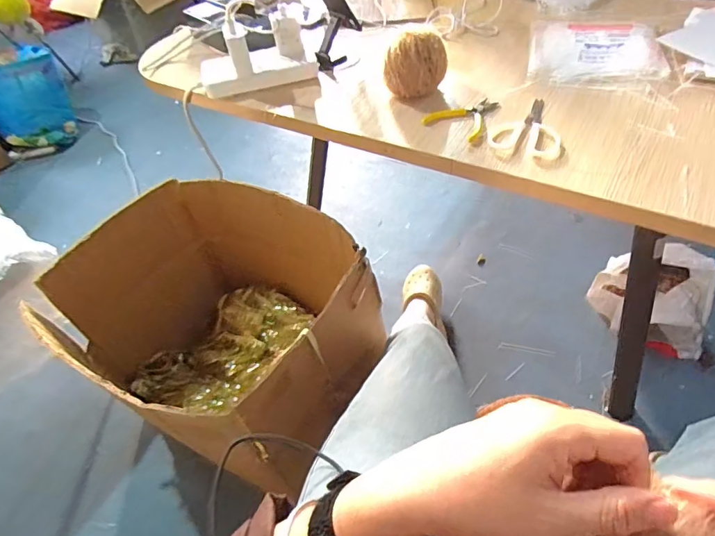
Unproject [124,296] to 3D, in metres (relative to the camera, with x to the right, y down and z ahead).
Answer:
(-0.522, 0.063, 1.106)

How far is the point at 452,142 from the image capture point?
63.6cm

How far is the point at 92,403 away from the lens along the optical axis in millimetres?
1337

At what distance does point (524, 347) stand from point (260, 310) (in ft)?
2.315

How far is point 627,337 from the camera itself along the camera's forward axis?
0.950 meters

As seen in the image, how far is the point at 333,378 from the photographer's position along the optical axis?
88.0 centimetres

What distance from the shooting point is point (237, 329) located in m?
1.217

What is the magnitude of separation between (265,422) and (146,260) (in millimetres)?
553

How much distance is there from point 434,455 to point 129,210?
955 millimetres

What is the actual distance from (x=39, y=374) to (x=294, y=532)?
1.108 metres

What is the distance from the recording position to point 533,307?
4.305 ft

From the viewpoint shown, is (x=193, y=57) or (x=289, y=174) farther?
(x=289, y=174)

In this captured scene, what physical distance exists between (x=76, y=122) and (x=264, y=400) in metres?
2.049

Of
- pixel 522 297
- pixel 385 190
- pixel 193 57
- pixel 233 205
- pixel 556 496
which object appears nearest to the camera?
pixel 556 496

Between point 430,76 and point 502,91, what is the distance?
119mm

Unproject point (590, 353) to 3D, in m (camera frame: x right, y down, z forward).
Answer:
(0.615, 0.226, 1.196)

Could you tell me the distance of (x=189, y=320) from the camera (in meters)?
1.236

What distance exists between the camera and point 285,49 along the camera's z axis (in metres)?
0.798

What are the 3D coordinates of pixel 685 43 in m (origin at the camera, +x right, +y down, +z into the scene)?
(0.523, -0.358, 0.714)

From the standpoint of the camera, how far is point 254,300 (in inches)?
49.06

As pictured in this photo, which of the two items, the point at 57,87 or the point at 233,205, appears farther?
the point at 57,87

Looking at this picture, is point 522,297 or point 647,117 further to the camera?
point 522,297

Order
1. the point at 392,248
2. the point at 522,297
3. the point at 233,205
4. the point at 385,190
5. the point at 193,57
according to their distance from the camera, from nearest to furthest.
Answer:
the point at 193,57
the point at 233,205
the point at 522,297
the point at 392,248
the point at 385,190
